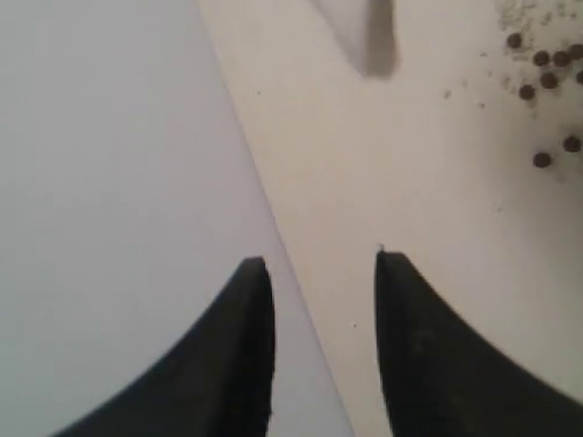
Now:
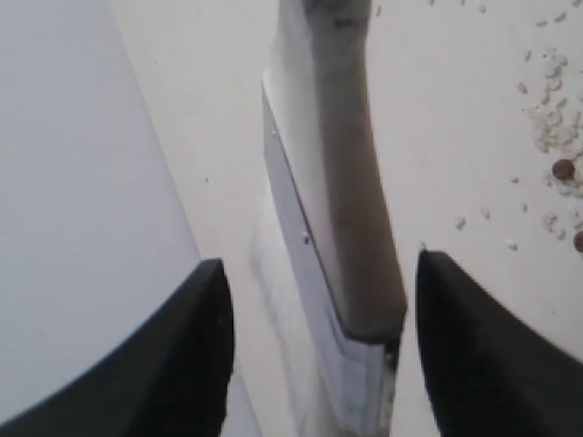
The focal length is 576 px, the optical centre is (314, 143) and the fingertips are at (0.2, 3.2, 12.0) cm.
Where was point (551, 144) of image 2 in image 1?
[507, 23]
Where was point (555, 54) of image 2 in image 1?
out of view
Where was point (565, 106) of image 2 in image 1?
out of view
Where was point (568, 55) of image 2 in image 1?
out of view
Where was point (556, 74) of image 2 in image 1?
out of view
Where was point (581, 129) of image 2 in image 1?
[526, 9]
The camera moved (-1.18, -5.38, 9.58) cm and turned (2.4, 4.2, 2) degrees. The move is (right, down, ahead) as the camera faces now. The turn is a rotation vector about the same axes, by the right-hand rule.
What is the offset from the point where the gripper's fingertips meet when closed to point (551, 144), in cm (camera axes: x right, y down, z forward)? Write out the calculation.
In image 1: (507, 23)
Lens distortion: small
With the camera's turn undone = (507, 23) rotated by (-2.4, -4.2, -2) degrees = (456, 44)
Disparity in y = 44 - 144 = -100 px
Pixels from centre = 44 - 143 = -99 px
Depth = (focal length · move down - pixels from centre · move ahead) / disparity = (576 · (-5.38) - (-99) · 9.58) / (-100) = (-3098.88 - (-948.42)) / (-100) = -2150.46 / (-100) = 21.5 cm
Right of the camera = (x - centre x) · depth / focal length = (551 - 314) · 21.5 / 576 = 8.8 cm
Down from the camera = (y - centre y) · depth / focal length = (144 - 143) · 21.5 / 576 = 0.0 cm
Offset = (right, down, depth) - fingertips = (8.8, 0.0, 21.5) - (0.2, 3.2, 12.0) = (8.6, -3.2, 9.5) cm
Between the fingers? no
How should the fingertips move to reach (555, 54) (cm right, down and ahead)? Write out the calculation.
In image 1: out of view, so can't triangulate
Estimated depth ≈ 21.1 cm
Right of the camera = (x - centre x) · depth / focal length = (555 - 314) · 21.1 / 576 = 8.8 cm
Down from the camera = (y - centre y) · depth / focal length = (54 - 143) · 21.1 / 576 = -3.3 cm
Offset = (right, down, depth) - fingertips = (8.8, -3.3, 21.1) - (0.2, 3.2, 12.0) = (8.6, -6.5, 9.1) cm
Between the fingers? no
